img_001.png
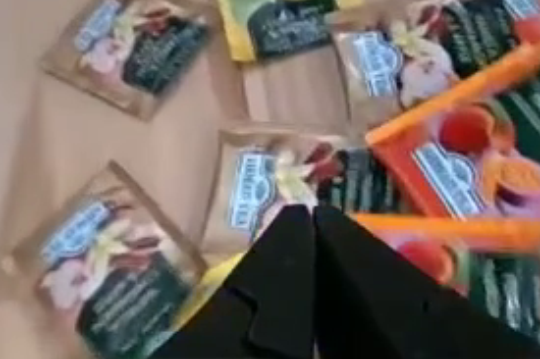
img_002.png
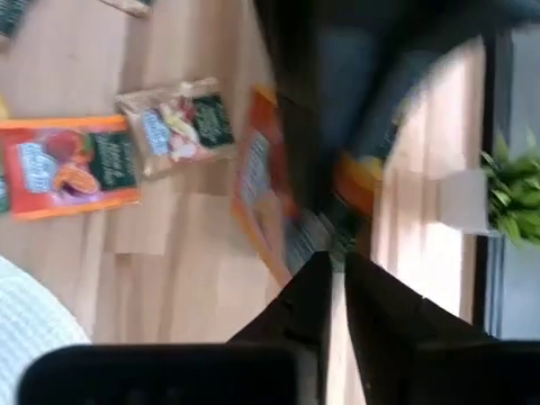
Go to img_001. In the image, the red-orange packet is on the right.
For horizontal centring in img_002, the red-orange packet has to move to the right.
